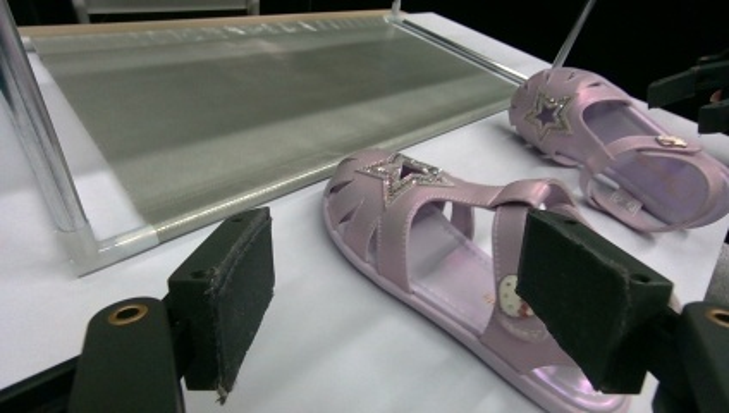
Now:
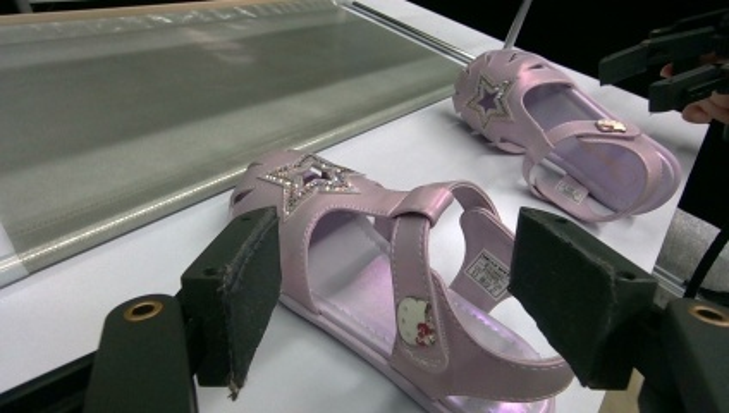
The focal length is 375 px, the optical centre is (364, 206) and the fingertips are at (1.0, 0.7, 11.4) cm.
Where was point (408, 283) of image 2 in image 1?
[510, 262]
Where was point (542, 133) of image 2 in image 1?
[602, 146]
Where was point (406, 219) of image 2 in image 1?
[507, 208]
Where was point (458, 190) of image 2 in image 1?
[550, 185]
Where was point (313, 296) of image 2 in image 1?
[409, 277]
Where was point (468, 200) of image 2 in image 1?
[553, 197]
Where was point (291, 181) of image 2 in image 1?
[389, 174]
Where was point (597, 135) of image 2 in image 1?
[658, 149]
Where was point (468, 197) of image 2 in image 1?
[554, 194]
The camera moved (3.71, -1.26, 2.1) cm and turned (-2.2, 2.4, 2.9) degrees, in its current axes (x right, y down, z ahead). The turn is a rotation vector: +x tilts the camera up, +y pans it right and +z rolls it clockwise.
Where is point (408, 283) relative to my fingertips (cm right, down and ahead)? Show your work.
In image 1: (510, 262)
Lens distortion: small
With the camera's turn undone = (510, 262) rotated by (2.2, -2.4, -2.9) degrees = (494, 240)
Shift in x = 494 - 408 = 86 px
Pixels from centre = 494 - 364 = 130 px
Depth = (focal length × move right - pixels from centre × move ahead) / shift = (375 × 3.71 - 130 × 2.1) / 86 = (1391.25 - 273) / 86 = 1118.25 / 86 = 13.0 cm
Right of the camera = (x - centre x) × depth / focal length = (408 - 364) × 13.0 / 375 = 1.5 cm
Down from the camera = (y - centre y) × depth / focal length = (283 - 206) × 13.0 / 375 = 2.7 cm
From the fingertips = (right, down, depth) - fingertips = (1.5, 2.7, 13.0) - (1.0, 0.7, 11.4) = (0.5, 2.0, 1.6) cm
Is that point where the fingertips would close? no
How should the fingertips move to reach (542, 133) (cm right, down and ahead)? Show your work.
In image 1: (602, 146)
Lens distortion: small
With the camera's turn undone = (602, 146) rotated by (2.2, -2.4, -2.9) degrees = (579, 121)
Shift in x = 579 - 542 = 37 px
Pixels from centre = 579 - 364 = 215 px
Depth = (focal length × move right - pixels from centre × move ahead) / shift = (375 × 3.71 - 215 × 2.1) / 37 = (1391.25 - 451.5) / 37 = 939.75 / 37 = 25.4 cm
Right of the camera = (x - centre x) × depth / focal length = (542 - 364) × 25.4 / 375 = 12.1 cm
Down from the camera = (y - centre y) × depth / focal length = (133 - 206) × 25.4 / 375 = -4.9 cm
From the fingertips = (right, down, depth) - fingertips = (12.1, -4.9, 25.4) - (1.0, 0.7, 11.4) = (11.1, -5.6, 14.0) cm
Is that point where the fingertips would close? no
